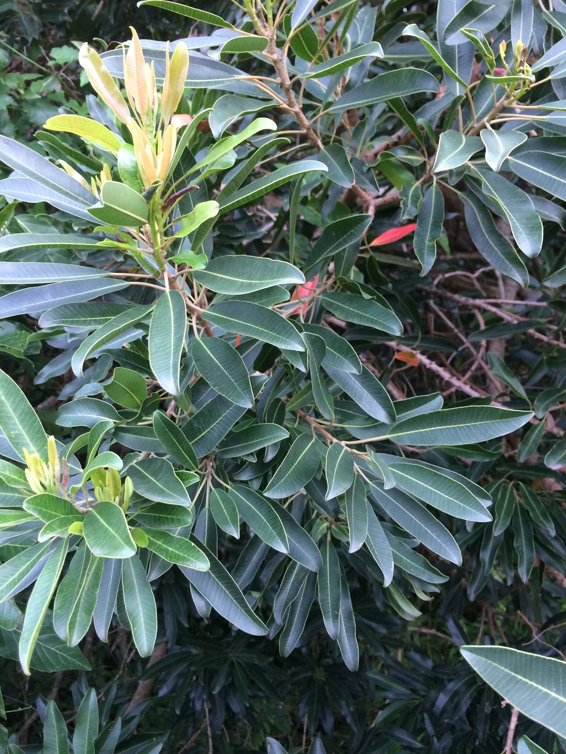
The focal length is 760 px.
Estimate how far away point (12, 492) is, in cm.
55.9
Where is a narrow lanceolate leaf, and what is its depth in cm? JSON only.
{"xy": [459, 425], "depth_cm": 61.7}
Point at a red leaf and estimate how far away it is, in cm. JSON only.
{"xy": [393, 234], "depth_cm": 76.2}
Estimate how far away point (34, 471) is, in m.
0.537
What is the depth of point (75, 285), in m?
0.583
